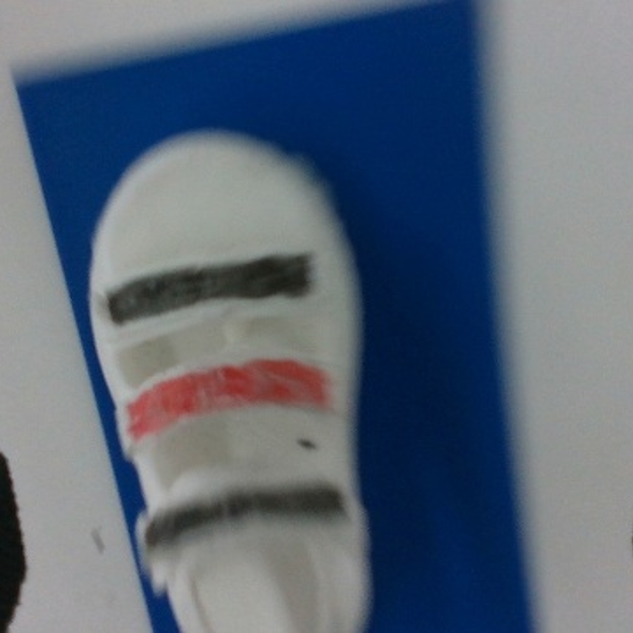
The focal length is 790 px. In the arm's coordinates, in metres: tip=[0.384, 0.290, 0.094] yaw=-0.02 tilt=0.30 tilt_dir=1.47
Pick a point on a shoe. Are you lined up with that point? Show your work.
Shoe: pixel (224, 352)
Where the gripper would land: (322, 428)
Gap right in the picture ~ -0.024 m
Gap up in the picture ~ 0.019 m
Picture right, in the arm's axes = (cos(yaw), sin(yaw)) = (cos(-0.02), sin(-0.02)) = (1.000, -0.020)
Picture up, in the arm's axes = (-sin(yaw), cos(yaw)) = (0.020, 1.000)
Move = gap right * picture right + gap up * picture up = -0.024 * (1.000, -0.020) + 0.019 * (0.020, 1.000) = (-0.024, 0.019) m
Target = tip + move = (0.384, 0.290) + (-0.024, 0.019) = (0.360, 0.309) m
Distance to move = sqrt((-0.024)**2 + 0.019**2) = 0.031 m
Lined up (within 0.02 m)? 0.031 >= 0.02, so no
